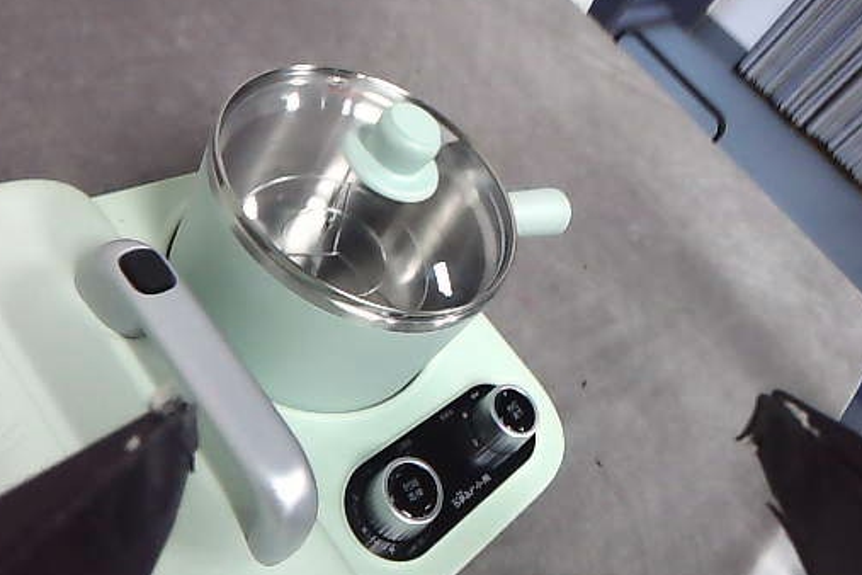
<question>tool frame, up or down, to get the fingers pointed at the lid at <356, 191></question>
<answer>Go down.</answer>
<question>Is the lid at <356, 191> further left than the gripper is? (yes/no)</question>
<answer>Yes.</answer>
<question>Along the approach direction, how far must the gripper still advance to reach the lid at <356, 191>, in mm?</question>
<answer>Something like 262mm.</answer>
